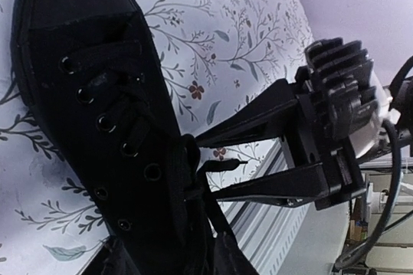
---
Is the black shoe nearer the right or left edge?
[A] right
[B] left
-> [B] left
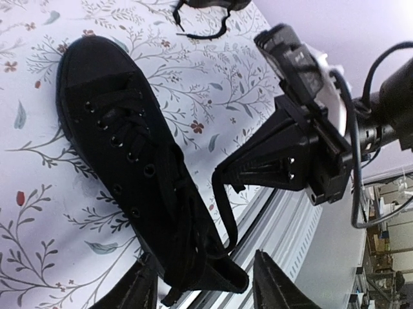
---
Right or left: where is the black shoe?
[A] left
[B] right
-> [A] left
